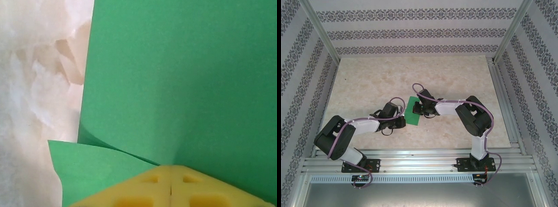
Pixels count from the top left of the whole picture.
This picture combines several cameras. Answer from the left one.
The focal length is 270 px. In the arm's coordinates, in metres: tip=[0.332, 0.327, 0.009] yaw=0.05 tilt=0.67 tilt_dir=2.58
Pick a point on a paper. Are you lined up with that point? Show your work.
Paper: at (225, 35)
Where the gripper would land, going straight down: (174, 177)
Offset right in the picture ~ 0.019 m
Offset up in the picture ~ 0.049 m
Picture right, in the arm's axes = (cos(yaw), sin(yaw)) = (cos(0.05), sin(0.05)) = (0.999, 0.050)
Picture up, in the arm's axes = (-sin(yaw), cos(yaw)) = (-0.050, 0.999)
Move = offset right * picture right + offset up * picture up = 0.019 * (0.999, 0.050) + 0.049 * (-0.050, 0.999) = (0.017, 0.050) m
Target = tip + move = (0.332, 0.327) + (0.017, 0.050) = (0.349, 0.377) m
Length of the move = sqrt(0.017**2 + 0.050**2) = 0.053 m
Lined up (within 0.02 m)? 0.053 >= 0.02, so no
